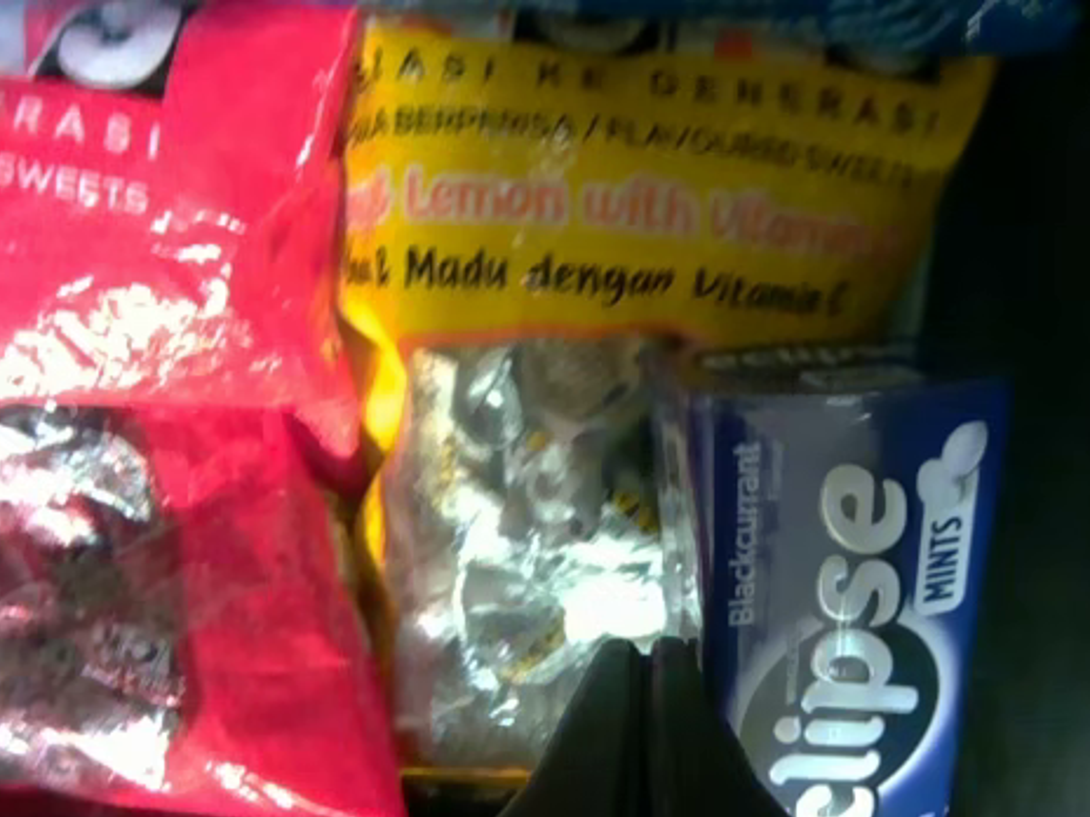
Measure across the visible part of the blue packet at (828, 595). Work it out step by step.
Physical size: about 3.0 cm
Opposite edges: (703, 595), (978, 595)
Size in pixels = 978 - 703 = 275 px
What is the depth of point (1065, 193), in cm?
8.3
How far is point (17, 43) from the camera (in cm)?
8.4
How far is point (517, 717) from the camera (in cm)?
12.2
